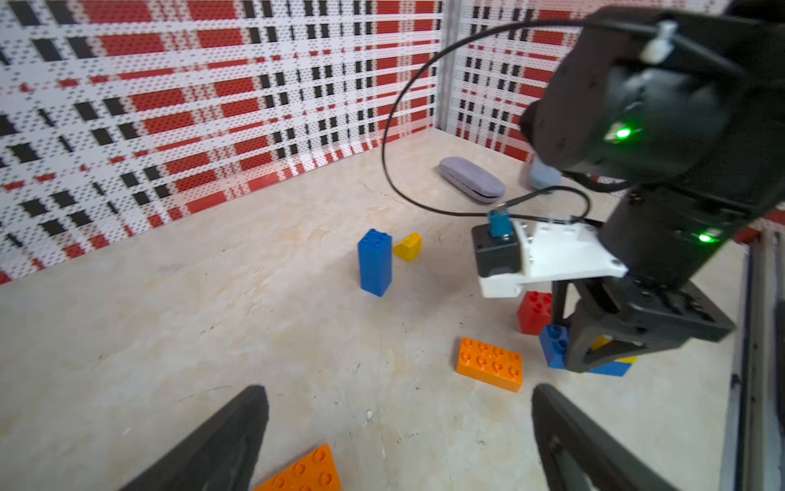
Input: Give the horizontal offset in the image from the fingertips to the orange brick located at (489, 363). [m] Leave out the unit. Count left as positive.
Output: -0.095
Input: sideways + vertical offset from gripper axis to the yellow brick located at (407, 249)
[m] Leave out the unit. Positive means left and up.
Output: (-0.016, -0.104)
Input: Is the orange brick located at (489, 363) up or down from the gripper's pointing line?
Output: down
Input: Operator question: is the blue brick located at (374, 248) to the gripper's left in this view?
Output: yes
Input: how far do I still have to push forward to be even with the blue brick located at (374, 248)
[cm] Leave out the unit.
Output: 22.3
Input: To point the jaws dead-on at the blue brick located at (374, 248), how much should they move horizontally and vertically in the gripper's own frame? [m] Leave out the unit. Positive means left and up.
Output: (0.026, -0.064)
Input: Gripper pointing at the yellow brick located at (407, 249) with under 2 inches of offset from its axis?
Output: no
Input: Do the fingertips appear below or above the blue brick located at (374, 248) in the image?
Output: below
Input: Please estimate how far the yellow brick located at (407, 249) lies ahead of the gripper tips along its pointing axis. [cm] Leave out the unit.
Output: 29.4
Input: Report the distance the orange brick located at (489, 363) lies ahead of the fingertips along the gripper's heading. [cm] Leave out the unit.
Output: 13.9
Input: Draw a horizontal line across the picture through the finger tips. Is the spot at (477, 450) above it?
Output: no
